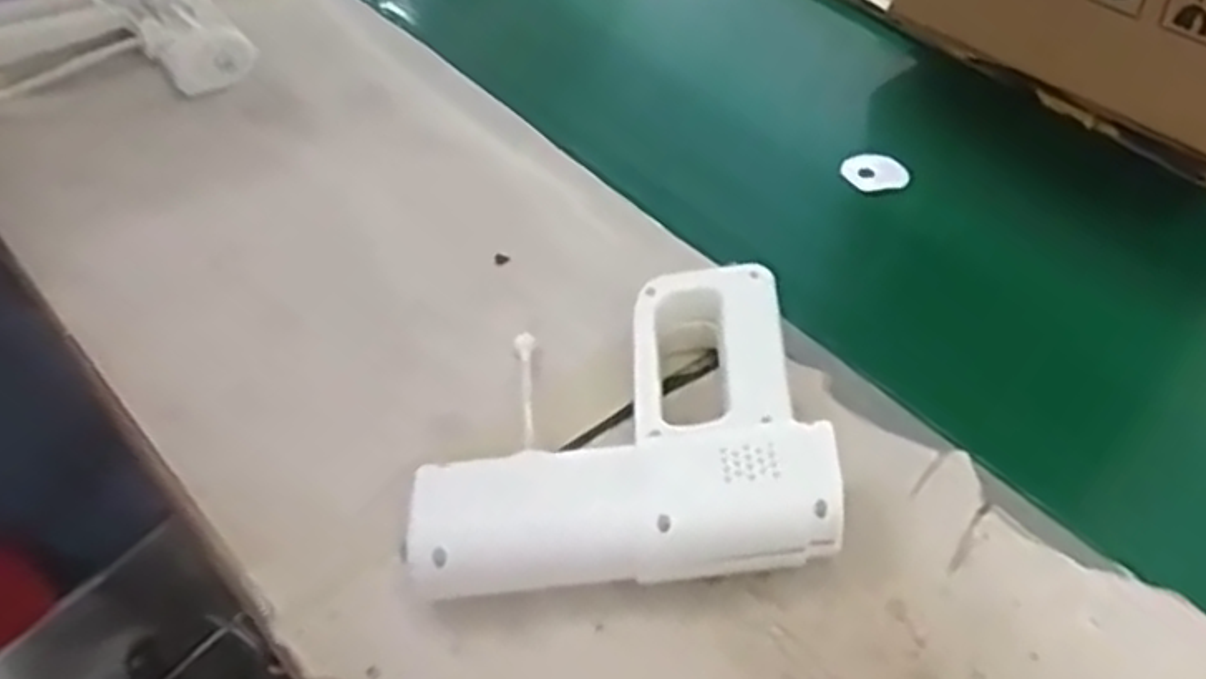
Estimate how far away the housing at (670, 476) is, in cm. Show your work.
Opposite edges: (410, 489), (844, 489)
Real size ≈ 23.6 cm
Size in pixels = 844 - 410 = 434 px
Focal length ≈ 1070 px
Distance = focal length × real size / size in pixels = 1070 × 23.6 / 434 = 58.2 cm
